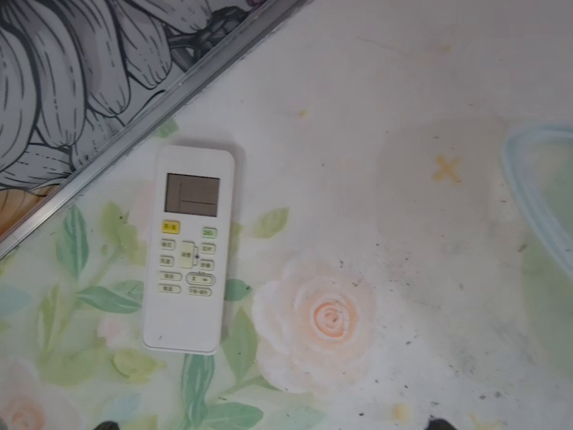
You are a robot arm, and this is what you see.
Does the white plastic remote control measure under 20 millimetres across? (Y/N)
N.
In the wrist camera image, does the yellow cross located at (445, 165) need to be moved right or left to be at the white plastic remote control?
Left.
